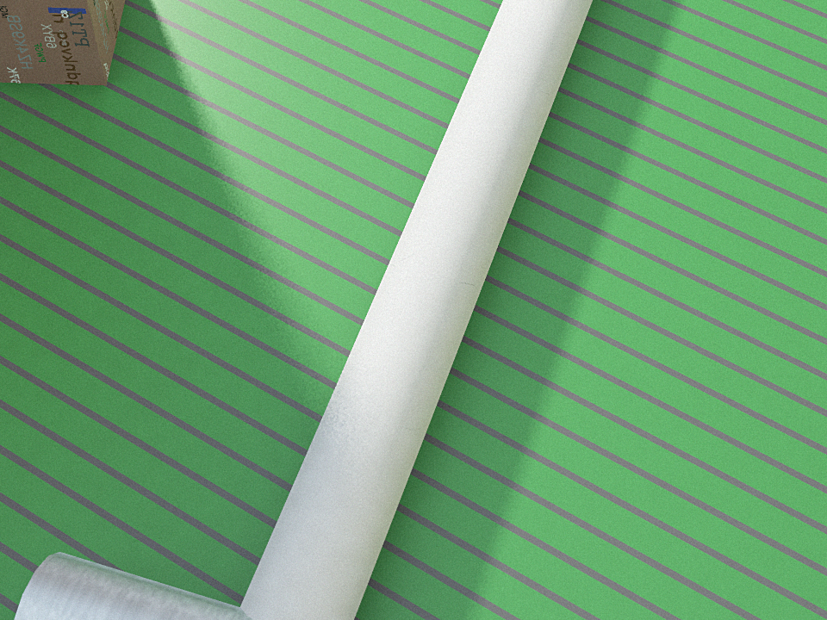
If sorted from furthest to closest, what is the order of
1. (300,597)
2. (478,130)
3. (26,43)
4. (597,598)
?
(26,43) > (478,130) > (597,598) > (300,597)

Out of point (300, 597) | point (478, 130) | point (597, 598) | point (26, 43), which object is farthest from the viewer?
point (26, 43)

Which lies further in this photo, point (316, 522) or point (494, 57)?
point (494, 57)

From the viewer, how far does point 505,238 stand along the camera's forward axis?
1.431 feet

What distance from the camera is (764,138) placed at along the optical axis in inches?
18.02

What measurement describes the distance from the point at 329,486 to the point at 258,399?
0.170 feet

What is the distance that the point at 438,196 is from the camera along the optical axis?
413 mm

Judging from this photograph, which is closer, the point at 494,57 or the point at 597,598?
the point at 597,598

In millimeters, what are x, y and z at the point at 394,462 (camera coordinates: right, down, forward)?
(-4, 35, 370)

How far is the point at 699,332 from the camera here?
41.7 cm

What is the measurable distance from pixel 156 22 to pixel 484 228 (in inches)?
5.53

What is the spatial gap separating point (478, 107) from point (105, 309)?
0.373 ft

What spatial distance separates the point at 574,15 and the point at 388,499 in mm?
167

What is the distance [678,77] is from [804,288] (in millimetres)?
83

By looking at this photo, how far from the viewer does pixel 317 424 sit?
1.316ft

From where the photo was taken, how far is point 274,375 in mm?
410

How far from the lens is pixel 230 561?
1.241 ft

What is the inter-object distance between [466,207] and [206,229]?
0.251ft

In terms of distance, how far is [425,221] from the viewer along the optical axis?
40.9cm

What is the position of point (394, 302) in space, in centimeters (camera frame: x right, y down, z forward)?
(-0.5, -0.2, 39.3)

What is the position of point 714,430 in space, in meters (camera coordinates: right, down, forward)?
(0.075, 0.030, 0.399)

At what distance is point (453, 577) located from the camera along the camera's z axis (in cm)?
37.6

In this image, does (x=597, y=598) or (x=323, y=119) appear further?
(x=323, y=119)
